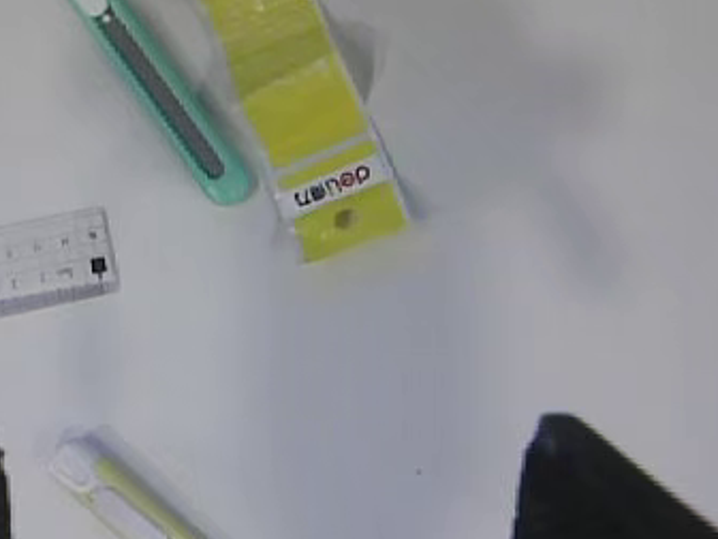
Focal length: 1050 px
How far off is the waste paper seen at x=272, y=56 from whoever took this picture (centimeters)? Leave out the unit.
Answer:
33.4
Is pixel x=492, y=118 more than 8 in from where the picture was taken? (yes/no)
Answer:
Yes.
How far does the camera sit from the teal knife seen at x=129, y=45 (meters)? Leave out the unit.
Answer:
0.342
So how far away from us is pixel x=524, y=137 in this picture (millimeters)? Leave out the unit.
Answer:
333
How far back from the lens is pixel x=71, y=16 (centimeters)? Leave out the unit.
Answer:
35.5
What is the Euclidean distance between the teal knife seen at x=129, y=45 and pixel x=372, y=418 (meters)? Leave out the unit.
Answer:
0.146
